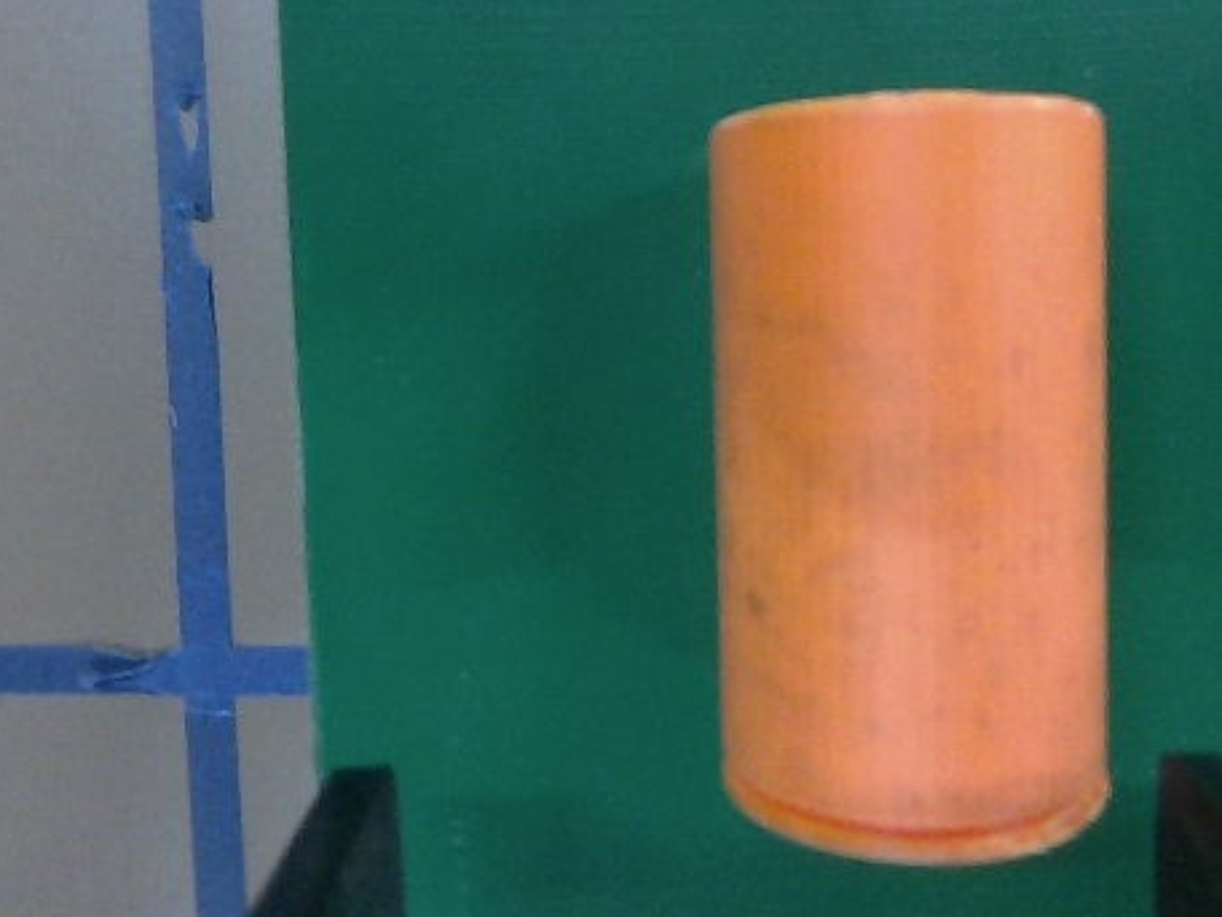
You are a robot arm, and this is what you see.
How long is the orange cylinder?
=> 0.084 m
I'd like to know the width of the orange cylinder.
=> 0.044 m
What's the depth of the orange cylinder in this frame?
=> 0.133 m
